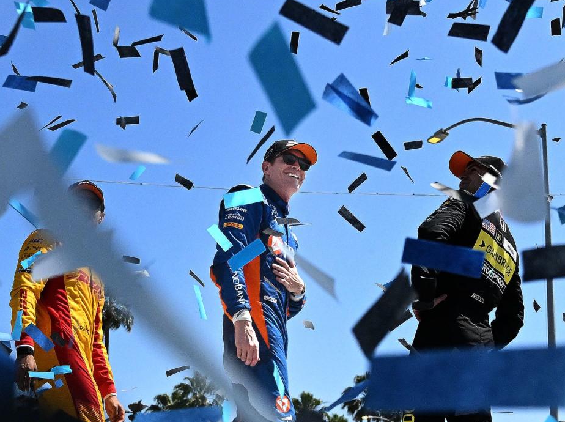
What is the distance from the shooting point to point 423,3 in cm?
301

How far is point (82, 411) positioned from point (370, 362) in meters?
1.34

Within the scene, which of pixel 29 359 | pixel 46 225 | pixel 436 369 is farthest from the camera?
pixel 29 359

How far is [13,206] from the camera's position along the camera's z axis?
10.3 ft

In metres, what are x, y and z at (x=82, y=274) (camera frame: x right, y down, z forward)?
(-0.90, 0.29, 3.56)

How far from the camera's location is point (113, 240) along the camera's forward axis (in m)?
2.14

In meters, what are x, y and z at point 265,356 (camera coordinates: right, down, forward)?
(-0.07, 0.60, 3.29)

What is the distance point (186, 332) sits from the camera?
209 cm

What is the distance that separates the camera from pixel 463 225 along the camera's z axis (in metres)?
3.48

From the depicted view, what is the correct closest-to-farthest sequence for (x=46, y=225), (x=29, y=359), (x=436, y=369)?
1. (x=46, y=225)
2. (x=436, y=369)
3. (x=29, y=359)

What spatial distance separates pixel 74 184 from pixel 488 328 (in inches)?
77.9

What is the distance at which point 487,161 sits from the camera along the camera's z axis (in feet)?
12.4

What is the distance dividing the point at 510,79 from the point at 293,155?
127 centimetres

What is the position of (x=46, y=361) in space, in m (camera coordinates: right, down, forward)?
(-0.97, 0.62, 3.23)

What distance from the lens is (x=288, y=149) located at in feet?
12.4

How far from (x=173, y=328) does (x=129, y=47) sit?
152 cm

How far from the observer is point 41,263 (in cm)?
290

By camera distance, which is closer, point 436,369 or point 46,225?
point 46,225

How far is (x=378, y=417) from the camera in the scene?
351 centimetres

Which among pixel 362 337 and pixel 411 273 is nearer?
pixel 362 337

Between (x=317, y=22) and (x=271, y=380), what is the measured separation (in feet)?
4.79

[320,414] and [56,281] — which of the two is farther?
[56,281]

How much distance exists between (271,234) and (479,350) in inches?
40.3
